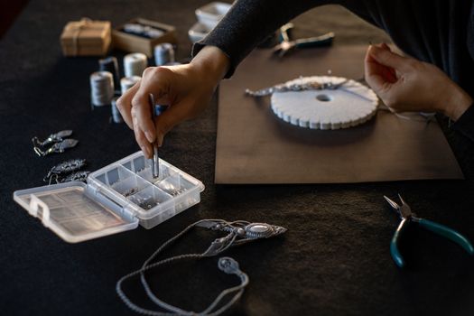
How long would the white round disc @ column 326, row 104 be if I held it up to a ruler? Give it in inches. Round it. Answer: I make the white round disc @ column 326, row 104 about 5in.
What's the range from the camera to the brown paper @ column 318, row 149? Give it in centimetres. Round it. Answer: It's about 109cm away.
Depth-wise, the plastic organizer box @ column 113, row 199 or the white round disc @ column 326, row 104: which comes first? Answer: the plastic organizer box
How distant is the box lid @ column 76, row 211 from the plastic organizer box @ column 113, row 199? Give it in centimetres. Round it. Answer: ~5cm
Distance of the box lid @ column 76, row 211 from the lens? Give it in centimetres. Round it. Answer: It's roughly 95cm from the lens.
